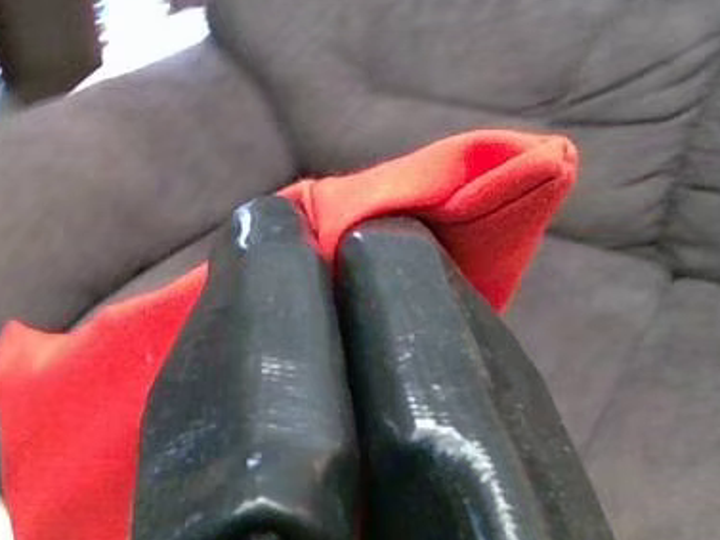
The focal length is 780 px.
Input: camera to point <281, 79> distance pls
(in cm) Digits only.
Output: 96.5
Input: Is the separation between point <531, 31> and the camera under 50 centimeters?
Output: no
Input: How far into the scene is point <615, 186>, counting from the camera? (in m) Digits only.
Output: 0.853
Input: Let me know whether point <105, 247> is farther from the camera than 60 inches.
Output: no
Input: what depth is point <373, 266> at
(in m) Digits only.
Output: 0.071
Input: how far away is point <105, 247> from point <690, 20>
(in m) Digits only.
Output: 0.641
